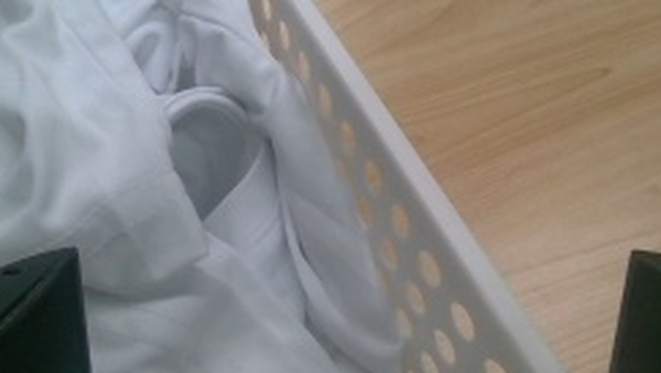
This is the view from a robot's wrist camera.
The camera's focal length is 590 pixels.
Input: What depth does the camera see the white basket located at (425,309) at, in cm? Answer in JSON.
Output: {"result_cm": 14.2}
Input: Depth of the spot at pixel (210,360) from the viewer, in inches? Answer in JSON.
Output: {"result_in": 5.8}
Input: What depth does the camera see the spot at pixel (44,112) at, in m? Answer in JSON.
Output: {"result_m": 0.132}
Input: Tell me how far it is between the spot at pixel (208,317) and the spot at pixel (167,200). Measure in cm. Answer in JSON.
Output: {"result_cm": 3.2}
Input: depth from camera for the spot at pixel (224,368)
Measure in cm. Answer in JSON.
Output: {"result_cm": 14.8}
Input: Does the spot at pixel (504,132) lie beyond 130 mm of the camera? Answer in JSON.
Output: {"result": true}
